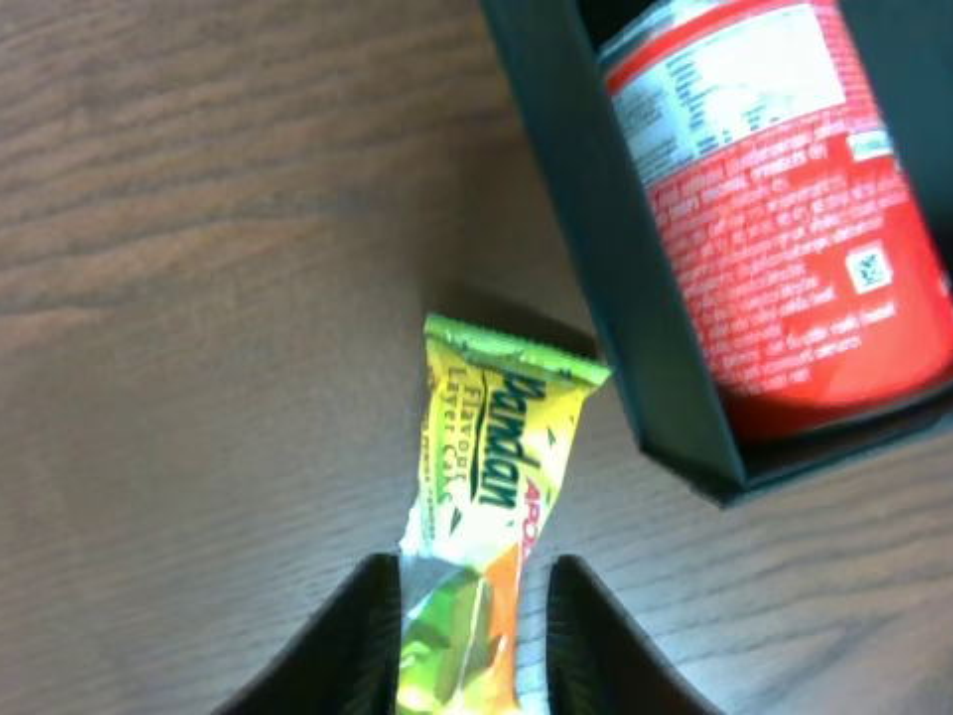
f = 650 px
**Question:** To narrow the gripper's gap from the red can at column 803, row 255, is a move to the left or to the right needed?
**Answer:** right

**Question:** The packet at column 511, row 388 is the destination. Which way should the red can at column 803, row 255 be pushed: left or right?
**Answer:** left

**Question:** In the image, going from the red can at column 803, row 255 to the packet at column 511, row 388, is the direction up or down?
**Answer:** down

